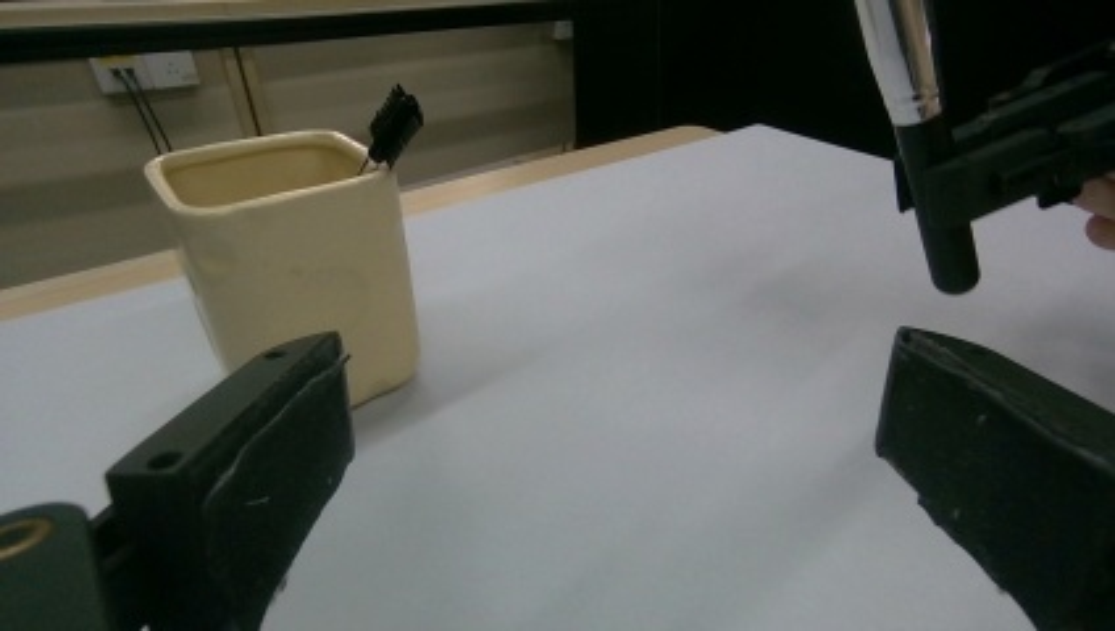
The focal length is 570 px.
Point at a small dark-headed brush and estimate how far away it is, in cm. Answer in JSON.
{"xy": [395, 124], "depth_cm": 21.2}
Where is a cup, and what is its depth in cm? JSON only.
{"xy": [285, 219], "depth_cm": 20.2}
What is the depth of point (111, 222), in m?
1.20
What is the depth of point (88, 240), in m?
1.19
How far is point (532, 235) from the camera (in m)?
0.42
